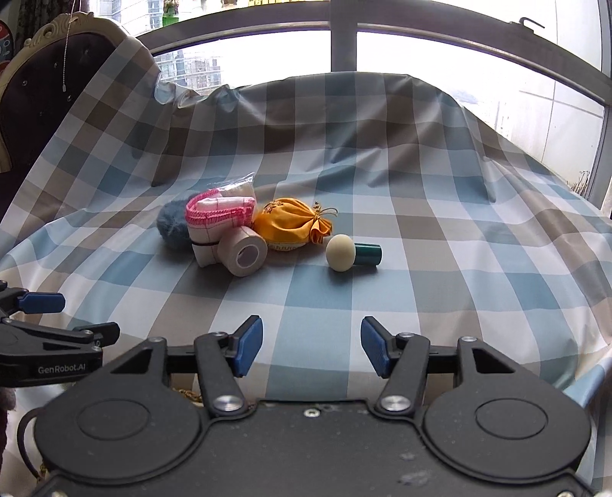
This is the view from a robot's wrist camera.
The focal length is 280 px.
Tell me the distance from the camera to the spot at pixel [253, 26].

60.8 cm

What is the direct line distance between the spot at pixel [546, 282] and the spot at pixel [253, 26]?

88.5 cm

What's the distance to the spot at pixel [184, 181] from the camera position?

53.7 cm

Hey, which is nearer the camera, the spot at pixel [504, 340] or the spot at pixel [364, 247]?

the spot at pixel [504, 340]

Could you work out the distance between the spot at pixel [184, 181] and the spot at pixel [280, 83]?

28.9 cm

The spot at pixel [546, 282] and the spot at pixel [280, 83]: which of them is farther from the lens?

the spot at pixel [280, 83]

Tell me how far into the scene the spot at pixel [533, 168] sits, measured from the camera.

49.5 cm

